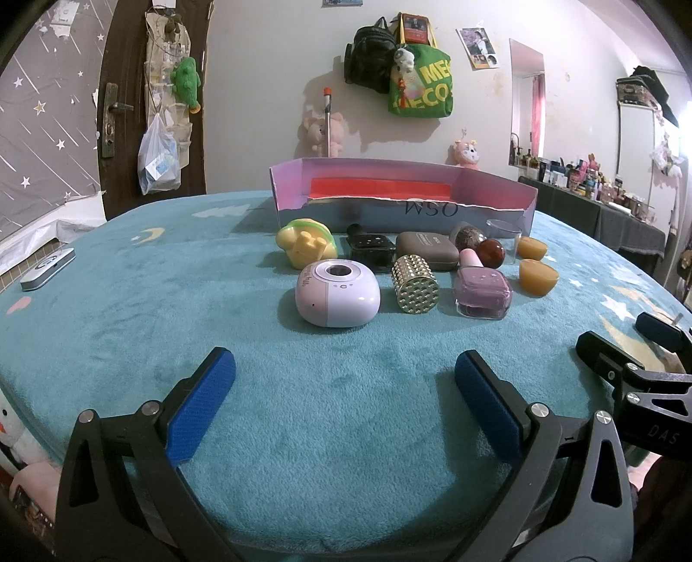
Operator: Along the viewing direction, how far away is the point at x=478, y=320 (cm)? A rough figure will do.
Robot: 14 cm
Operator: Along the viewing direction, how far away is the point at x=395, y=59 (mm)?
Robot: 877 mm
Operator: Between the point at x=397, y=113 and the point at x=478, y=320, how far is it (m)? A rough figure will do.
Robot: 1.24 m
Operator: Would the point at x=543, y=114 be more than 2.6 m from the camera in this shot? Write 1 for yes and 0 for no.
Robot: 0
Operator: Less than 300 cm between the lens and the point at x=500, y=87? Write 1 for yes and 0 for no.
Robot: 1
